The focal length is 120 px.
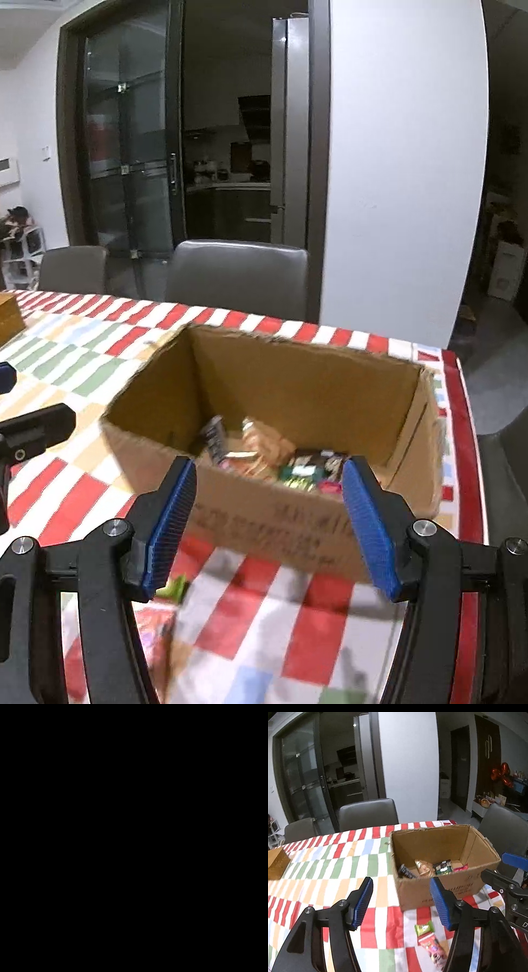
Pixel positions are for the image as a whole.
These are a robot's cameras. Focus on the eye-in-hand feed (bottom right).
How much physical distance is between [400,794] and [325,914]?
1.34 m

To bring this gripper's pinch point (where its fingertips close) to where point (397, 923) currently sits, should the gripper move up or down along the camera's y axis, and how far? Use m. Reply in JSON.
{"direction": "down", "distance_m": 0.157}

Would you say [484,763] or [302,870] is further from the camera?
[484,763]

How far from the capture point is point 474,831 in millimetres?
290

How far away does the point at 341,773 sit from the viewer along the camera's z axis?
115.41 inches

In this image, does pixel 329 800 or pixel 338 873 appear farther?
pixel 329 800

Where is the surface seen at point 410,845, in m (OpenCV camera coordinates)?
(0.033, 0.009, 0.329)

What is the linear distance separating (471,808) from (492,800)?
0.51 m

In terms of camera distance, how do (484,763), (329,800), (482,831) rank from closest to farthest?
(482,831), (329,800), (484,763)

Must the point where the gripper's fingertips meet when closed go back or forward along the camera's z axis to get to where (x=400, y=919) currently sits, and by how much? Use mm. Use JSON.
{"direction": "forward", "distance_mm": 134}

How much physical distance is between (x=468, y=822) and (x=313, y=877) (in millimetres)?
2459

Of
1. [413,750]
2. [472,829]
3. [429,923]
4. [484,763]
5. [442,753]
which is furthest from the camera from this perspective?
[442,753]

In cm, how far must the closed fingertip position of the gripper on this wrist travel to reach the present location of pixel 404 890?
8.9

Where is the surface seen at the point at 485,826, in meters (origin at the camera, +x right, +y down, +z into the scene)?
(0.578, -0.112, 0.660)

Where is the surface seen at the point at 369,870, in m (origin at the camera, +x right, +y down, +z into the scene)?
(-0.096, 0.096, 0.404)

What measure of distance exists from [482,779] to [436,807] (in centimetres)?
148.4

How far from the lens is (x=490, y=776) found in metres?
1.67

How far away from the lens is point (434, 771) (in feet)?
3.71

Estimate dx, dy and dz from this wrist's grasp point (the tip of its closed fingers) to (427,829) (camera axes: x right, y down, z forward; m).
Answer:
(0.071, -0.073, 0.174)

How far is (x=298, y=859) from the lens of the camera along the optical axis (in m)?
0.49

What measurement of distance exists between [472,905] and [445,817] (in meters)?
2.23

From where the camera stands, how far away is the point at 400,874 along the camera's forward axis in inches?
14.20

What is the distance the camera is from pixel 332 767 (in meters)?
2.74

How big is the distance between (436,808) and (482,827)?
778 millimetres

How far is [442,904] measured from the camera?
0.253ft

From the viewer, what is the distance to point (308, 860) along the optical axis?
1.550ft

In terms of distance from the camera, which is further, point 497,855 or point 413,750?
point 413,750
